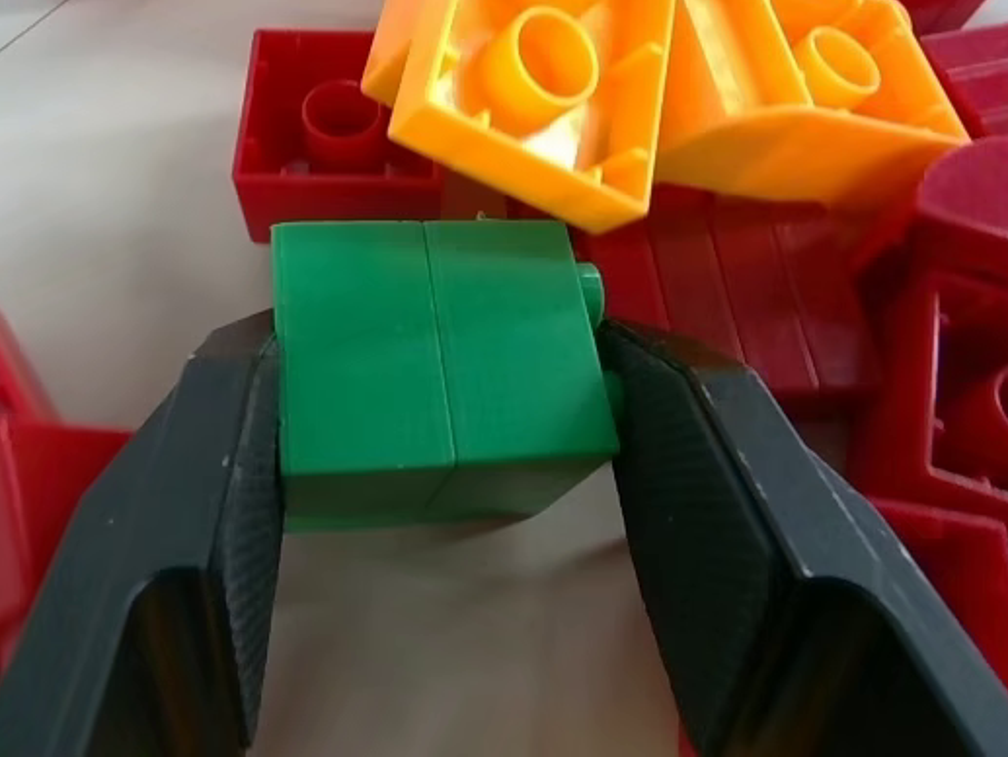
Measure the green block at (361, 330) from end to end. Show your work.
True size ~ 4.0 cm
Endpoints: (357, 225), (370, 524)
Size in pixels = sqrt((370 - 357)**2 + (524 - 225)**2) = 299 px
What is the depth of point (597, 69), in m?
0.092
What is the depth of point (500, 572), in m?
0.103
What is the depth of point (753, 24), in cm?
10.6
